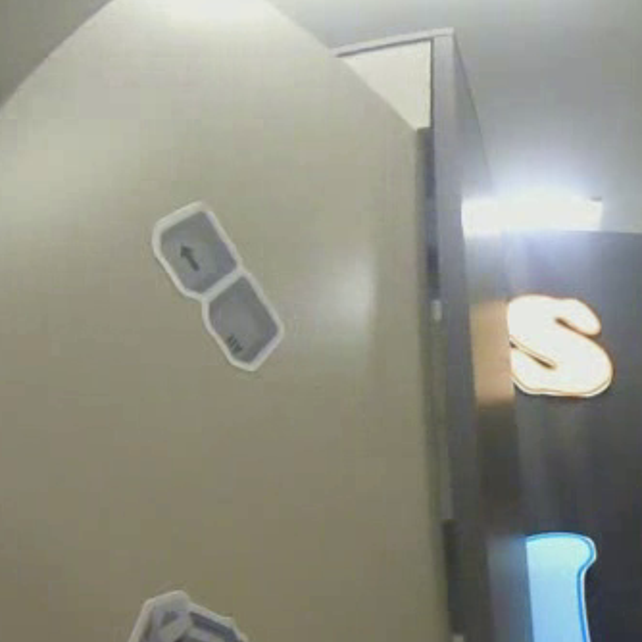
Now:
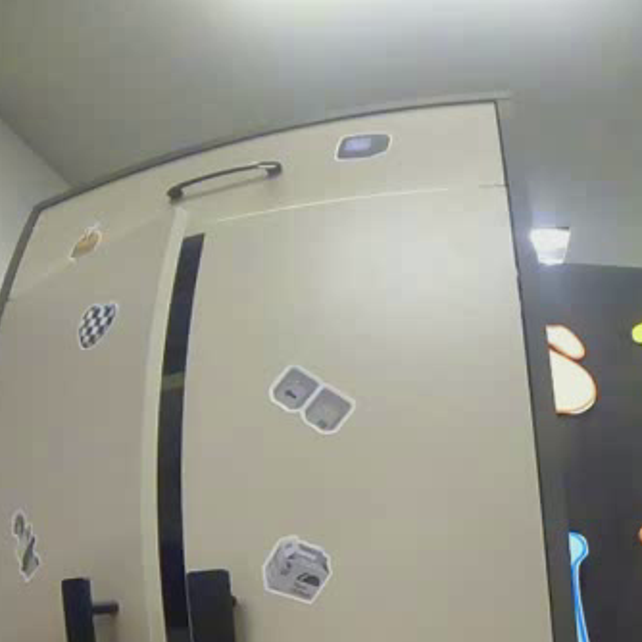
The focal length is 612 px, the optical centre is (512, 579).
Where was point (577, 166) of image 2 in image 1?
[595, 132]
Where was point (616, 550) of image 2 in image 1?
[628, 552]
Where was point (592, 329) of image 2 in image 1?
[610, 302]
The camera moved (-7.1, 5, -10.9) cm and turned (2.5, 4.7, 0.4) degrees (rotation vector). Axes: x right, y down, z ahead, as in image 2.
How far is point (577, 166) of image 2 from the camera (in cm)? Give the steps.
Match in image 1: (595, 132)
Lens distortion: too large to triangulate
Depth by eye ≈ 166.7 cm
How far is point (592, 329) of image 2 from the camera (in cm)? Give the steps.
Match in image 1: (610, 302)
Lens distortion: too large to triangulate
Depth by eye ≈ 113.5 cm
